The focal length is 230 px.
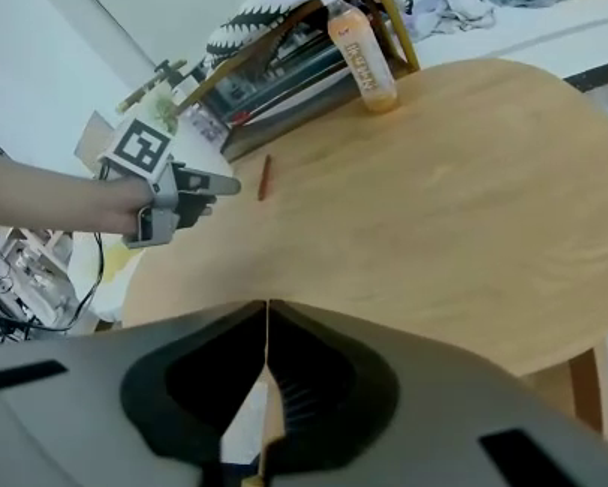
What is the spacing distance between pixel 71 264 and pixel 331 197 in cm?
175.9

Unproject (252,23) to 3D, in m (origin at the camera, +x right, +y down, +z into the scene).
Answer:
(-0.081, -0.392, 0.285)

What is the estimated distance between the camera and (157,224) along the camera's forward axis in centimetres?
25.2

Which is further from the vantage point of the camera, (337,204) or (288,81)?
(288,81)

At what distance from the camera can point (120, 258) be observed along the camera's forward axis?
3.658 feet

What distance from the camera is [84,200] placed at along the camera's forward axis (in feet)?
0.606

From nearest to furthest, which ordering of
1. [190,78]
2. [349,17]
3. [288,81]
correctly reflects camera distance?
[349,17], [190,78], [288,81]

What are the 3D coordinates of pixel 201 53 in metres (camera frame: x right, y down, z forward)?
(-0.443, -0.839, 0.727)

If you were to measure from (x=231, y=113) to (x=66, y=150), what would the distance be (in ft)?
4.589

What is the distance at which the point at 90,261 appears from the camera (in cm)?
114.8

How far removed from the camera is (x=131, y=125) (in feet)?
0.631

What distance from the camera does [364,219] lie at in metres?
0.279

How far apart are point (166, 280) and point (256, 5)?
58.3cm

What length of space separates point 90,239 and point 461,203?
189.1 cm

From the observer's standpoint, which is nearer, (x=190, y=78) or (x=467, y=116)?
(x=467, y=116)

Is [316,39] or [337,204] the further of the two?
[316,39]

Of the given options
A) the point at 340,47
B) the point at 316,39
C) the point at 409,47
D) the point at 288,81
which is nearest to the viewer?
the point at 340,47

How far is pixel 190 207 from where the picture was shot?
0.992ft

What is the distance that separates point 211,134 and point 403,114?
926 mm

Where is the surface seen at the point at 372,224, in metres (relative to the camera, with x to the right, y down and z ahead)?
(0.081, -0.021, 0.270)

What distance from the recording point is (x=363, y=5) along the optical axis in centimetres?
49.3

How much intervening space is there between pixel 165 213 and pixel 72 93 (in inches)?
54.14

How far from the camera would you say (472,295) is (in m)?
0.180
